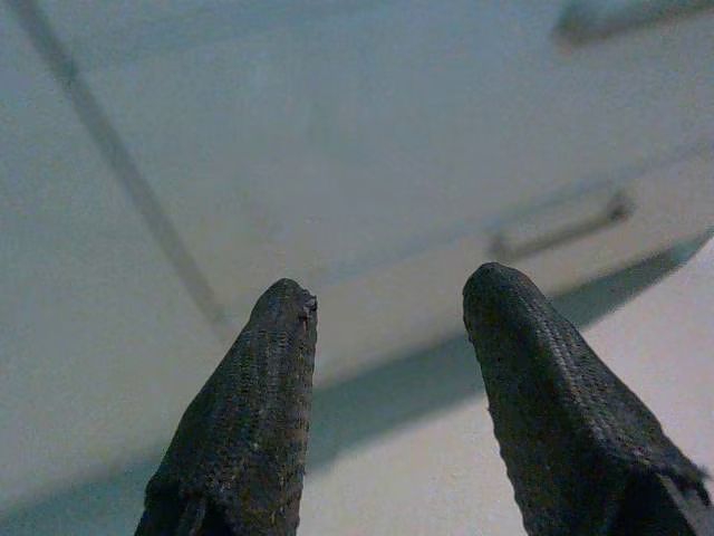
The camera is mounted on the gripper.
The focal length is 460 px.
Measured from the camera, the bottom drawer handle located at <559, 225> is 51 centimetres away.
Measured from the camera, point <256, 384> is 7 centimetres away.
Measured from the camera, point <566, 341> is 7 centimetres away.
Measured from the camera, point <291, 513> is 7 centimetres away.
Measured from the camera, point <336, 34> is 25 centimetres away.
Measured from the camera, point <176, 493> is 6 centimetres away.
